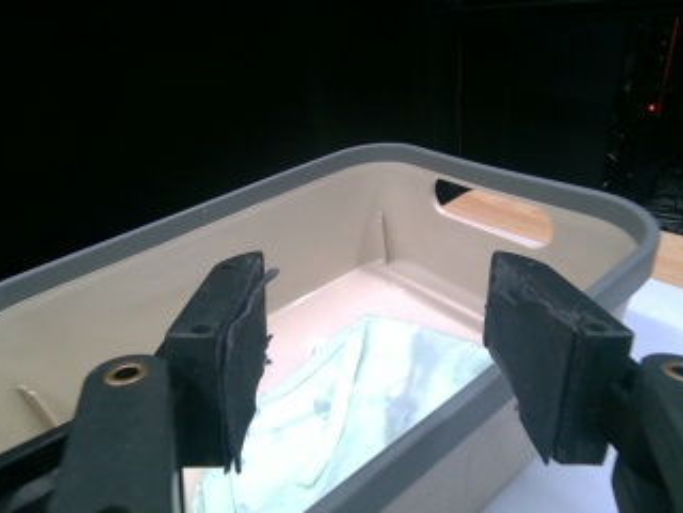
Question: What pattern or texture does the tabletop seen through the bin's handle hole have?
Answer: Woodgrain

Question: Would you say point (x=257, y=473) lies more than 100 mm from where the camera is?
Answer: yep

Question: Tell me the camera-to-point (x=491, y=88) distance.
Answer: 1221 mm

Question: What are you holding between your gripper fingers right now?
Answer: Nothing

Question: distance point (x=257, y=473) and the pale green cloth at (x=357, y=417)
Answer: 46 mm

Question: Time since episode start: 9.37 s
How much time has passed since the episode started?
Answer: 9.37 seconds have passed since the episode started.

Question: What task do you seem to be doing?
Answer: Picking cloth from a bin

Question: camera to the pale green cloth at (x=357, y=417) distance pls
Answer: 188 mm

